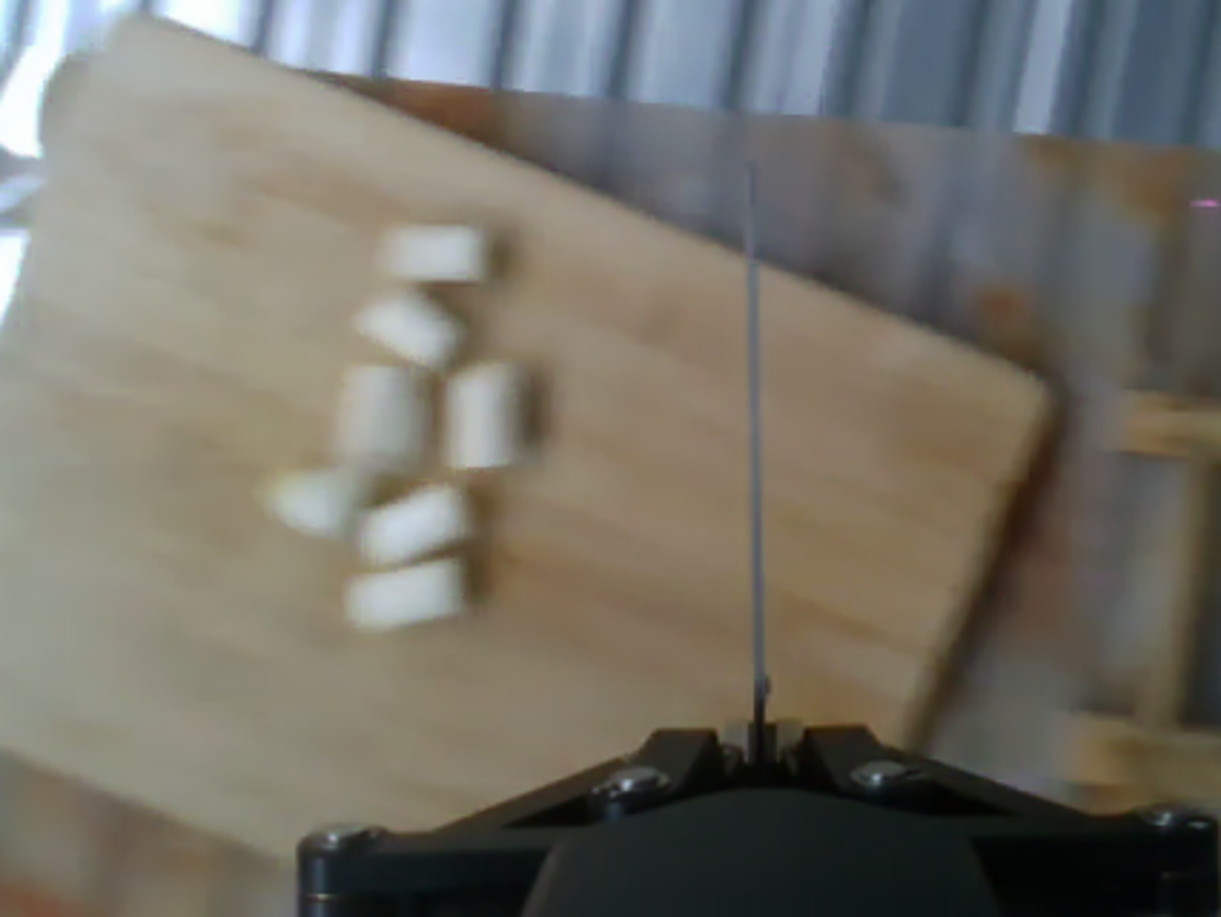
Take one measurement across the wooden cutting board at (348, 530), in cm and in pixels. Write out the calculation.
Physical size ≈ 23.6 cm
Endpoints: (226, 834), (500, 157)
Size in the image = √((500 - 226)² + (834 - 157)²) = 730 px
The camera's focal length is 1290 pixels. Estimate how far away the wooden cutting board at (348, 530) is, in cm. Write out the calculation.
Distance = focal length × physical size / size in the image = 1290 × 23.6 / 730 = 41.7 cm
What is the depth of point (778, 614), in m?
0.43
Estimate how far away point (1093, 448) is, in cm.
44.7
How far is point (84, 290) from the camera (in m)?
0.41
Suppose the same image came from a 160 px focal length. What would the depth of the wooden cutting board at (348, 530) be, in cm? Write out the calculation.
Distance = focal length × physical size / size in the image = 160 × 23.6 / 730 = 5.2 cm
